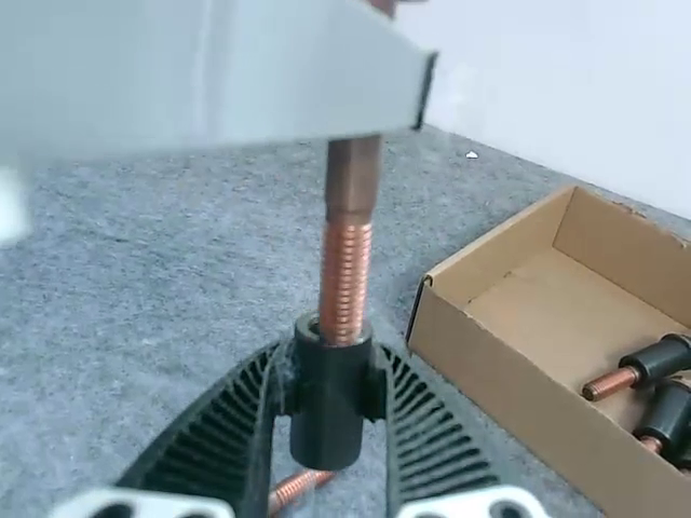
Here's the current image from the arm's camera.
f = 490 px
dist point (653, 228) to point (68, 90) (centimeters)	32
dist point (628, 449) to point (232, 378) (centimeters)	16
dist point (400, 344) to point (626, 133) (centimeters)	28
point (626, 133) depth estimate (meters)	0.39
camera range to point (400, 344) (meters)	0.26
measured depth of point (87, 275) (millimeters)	278
